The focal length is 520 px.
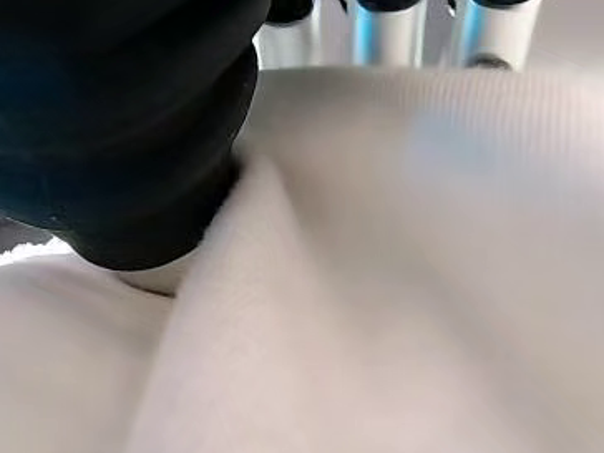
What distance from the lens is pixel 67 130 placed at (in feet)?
0.218

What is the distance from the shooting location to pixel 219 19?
6.4cm

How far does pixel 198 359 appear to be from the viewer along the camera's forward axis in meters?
0.082

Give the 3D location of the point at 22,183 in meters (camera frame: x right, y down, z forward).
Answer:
(-0.039, -0.006, 0.074)

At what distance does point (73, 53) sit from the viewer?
0.195 ft

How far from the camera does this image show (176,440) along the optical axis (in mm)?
82

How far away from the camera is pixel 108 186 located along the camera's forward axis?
0.253 ft

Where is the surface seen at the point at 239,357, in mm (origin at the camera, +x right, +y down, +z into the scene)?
(-10, 21, 82)

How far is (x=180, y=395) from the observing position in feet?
0.267

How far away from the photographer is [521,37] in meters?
0.109

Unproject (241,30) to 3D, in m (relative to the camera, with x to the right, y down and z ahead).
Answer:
(-0.008, -0.025, 0.069)

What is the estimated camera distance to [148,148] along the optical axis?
0.076m
